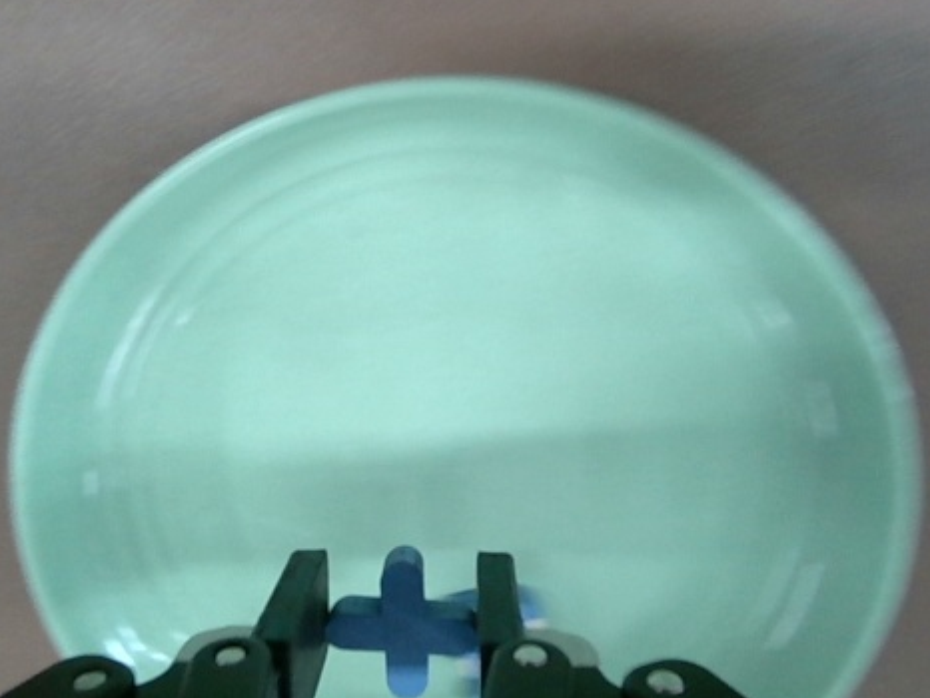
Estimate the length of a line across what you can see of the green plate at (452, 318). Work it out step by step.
True size ≈ 18.4 cm
Edge pixels: (32, 353), (915, 430)
Apparent size = √((915 - 32)² + (430 - 353)²) = 886 px
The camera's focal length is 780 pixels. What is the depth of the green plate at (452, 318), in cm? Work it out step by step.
Depth = focal length × true size / apparent size = 780 × 18.4 / 886 = 16.2 cm
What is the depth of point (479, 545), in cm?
19.8
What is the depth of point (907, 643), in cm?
20.8
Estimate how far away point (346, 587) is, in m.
0.203
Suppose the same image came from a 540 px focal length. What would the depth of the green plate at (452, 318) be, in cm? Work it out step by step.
Depth = focal length × true size / apparent size = 540 × 18.4 / 886 = 11.2 cm
